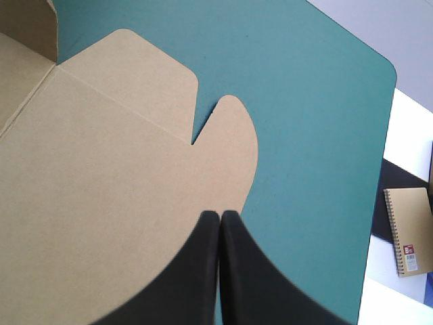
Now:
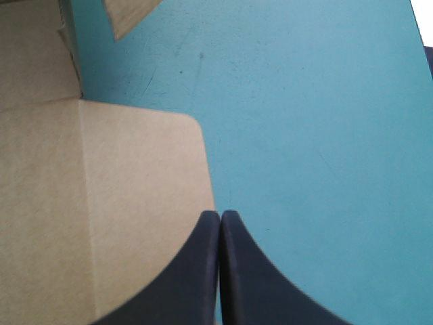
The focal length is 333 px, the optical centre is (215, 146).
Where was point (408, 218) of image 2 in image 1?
out of view
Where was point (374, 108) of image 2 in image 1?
[314, 254]
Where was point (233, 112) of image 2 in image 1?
hidden
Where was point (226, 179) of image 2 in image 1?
hidden
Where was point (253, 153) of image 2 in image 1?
hidden
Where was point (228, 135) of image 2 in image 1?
hidden
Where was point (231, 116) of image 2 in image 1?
hidden
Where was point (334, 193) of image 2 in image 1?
out of view
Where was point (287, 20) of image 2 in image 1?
[277, 140]
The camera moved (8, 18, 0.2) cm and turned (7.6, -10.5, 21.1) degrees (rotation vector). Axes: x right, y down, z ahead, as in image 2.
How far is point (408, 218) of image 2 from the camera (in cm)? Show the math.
Same point in image 1: out of view, so can't triangulate
Depth by eye ≈ 35.2 cm
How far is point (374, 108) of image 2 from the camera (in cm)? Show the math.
Same point in image 1: (314, 254)
Lens distortion: small
With the camera's turn undone = (314, 254) rotated by (-7.6, 10.5, -21.1) degrees = (438, 254)
Shift in y = 254 − 108 = 146 px
Pixels from centre = 254 − 146 = 108 px
Depth = (focal length × move down − pixels from centre × move ahead) / shift = (333 × 18 − 108 × 0.2) / 146 = (5994 − 21.6) / 146 = 5972.4 / 146 = 40.9 cm
